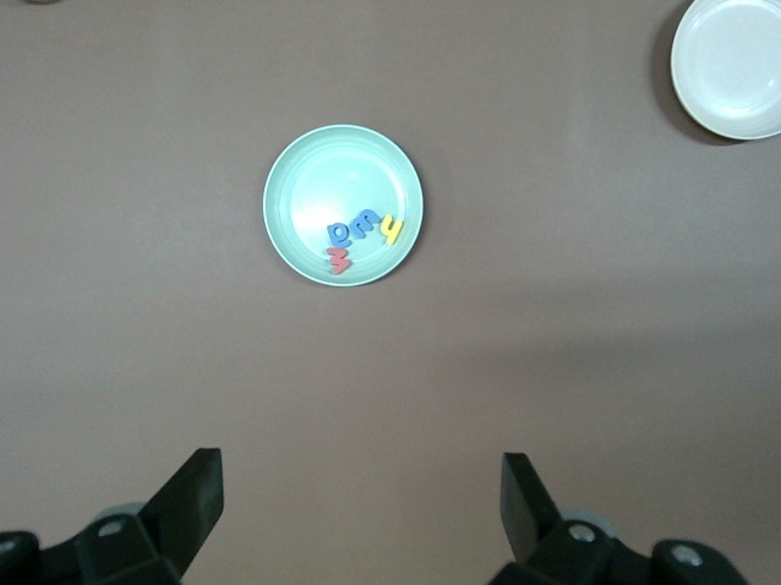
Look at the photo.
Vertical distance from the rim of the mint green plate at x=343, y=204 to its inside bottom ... 0.8 inches
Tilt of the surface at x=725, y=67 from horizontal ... 0°
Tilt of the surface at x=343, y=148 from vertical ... 65°
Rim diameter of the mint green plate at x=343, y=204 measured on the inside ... 7.4 inches
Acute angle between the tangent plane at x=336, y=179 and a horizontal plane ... 1°
